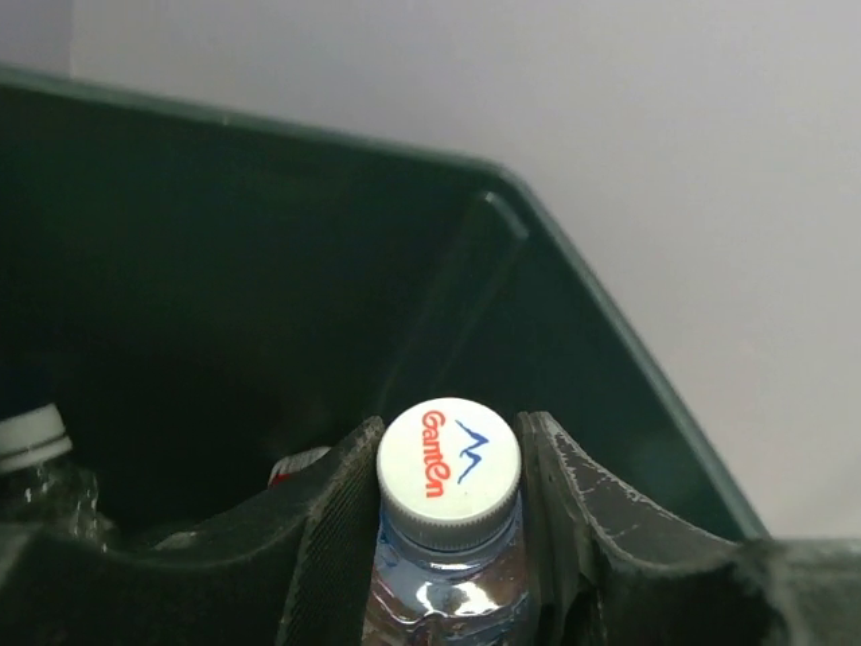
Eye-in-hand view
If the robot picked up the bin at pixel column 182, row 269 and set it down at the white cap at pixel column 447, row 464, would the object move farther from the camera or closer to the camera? Closer.
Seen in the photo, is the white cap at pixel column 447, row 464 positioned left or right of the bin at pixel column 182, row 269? Right.
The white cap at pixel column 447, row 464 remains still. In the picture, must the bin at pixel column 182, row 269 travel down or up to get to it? Down.
